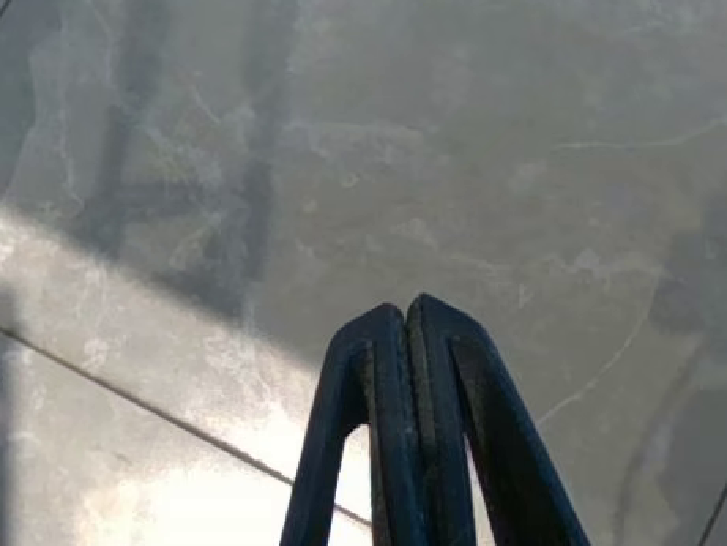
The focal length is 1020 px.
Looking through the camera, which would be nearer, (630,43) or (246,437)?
(246,437)

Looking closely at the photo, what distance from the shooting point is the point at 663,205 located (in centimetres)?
67.2

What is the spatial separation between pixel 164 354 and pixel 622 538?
1.029ft

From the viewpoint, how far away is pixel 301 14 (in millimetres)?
724

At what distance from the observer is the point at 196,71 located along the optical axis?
0.715m

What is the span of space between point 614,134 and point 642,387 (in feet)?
0.560

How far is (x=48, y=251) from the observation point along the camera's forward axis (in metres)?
0.684

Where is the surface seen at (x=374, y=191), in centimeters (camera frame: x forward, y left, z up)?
(68.5, -0.7, 5.2)

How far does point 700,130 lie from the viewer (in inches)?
26.99

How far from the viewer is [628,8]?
71.3 centimetres

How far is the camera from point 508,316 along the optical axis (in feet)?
2.126

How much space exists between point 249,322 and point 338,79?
180mm

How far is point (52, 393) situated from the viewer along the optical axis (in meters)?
0.657

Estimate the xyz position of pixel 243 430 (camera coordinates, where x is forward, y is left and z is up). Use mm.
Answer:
(644, 78, -103)

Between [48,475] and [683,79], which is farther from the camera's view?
[683,79]

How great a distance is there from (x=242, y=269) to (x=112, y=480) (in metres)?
0.163

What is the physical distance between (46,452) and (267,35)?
0.323 metres

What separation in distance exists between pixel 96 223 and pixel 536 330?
0.994 feet

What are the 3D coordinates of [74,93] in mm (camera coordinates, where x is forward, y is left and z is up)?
(714, 202, 123)

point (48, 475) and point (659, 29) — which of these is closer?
point (48, 475)

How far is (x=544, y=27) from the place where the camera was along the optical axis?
2.339ft
